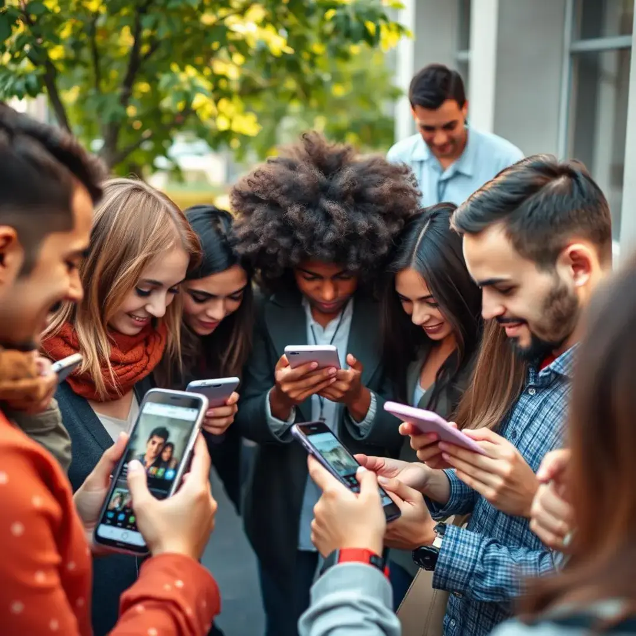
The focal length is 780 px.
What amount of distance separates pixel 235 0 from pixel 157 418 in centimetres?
336

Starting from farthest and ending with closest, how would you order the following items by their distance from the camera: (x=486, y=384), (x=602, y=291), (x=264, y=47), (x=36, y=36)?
(x=264, y=47)
(x=36, y=36)
(x=486, y=384)
(x=602, y=291)

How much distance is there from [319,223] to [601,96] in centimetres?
291

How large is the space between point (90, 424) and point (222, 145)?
348 centimetres

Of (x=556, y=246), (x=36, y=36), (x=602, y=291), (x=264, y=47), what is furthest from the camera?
(x=264, y=47)

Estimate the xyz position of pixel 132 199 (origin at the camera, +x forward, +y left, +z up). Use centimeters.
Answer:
(257, 61, 39)

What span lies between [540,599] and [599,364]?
0.33 meters

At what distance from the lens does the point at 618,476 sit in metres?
1.07

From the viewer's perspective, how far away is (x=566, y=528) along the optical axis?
158 cm

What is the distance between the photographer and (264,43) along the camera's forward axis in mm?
4422

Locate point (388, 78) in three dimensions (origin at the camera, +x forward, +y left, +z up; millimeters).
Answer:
(9625, -866, 2947)

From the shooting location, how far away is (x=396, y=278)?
2889mm

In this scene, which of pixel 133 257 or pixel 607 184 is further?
pixel 607 184

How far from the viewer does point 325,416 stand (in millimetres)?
3125

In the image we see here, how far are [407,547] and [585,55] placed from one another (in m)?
4.12

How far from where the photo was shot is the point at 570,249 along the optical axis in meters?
1.90

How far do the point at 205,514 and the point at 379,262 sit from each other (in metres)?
1.54

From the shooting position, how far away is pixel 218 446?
10.8ft

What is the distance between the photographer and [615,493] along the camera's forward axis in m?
1.07

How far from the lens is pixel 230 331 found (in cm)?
311

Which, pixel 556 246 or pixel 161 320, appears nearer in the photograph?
pixel 556 246

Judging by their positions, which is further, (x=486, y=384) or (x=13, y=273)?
(x=486, y=384)

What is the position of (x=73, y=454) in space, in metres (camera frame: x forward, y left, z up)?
(2.25, 0.70, -0.39)
